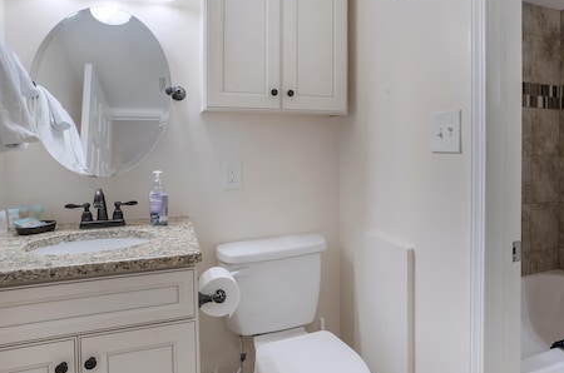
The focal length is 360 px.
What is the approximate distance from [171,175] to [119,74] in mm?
488

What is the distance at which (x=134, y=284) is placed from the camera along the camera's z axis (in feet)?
3.78

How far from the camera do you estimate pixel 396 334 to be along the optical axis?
142 cm

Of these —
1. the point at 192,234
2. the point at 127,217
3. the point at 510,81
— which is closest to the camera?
the point at 510,81

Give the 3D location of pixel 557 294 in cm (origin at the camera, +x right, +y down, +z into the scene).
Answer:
(179, 70, 221)

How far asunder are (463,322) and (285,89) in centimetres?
113

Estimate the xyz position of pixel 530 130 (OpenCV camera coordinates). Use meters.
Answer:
(1.65, -0.37, 2.21)

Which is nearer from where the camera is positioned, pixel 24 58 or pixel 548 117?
pixel 24 58

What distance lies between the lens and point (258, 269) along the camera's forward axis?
159cm

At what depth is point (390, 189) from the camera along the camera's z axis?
1471 mm

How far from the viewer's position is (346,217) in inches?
73.8

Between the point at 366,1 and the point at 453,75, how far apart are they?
2.39ft

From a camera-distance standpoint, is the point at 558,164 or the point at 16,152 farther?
the point at 558,164

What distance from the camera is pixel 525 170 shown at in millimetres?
2228

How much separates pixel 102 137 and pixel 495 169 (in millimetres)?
1530

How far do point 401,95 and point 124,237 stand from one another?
122cm

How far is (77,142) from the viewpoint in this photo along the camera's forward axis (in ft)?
5.26

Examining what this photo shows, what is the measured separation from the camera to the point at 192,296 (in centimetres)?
120

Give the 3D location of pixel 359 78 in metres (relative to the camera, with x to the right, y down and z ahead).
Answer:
(0.38, -0.52, 1.69)

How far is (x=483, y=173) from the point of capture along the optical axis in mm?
990

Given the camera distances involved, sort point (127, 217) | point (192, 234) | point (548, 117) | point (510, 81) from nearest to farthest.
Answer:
point (510, 81) < point (192, 234) < point (127, 217) < point (548, 117)

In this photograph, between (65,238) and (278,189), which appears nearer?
(65,238)

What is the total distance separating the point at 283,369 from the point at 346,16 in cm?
153
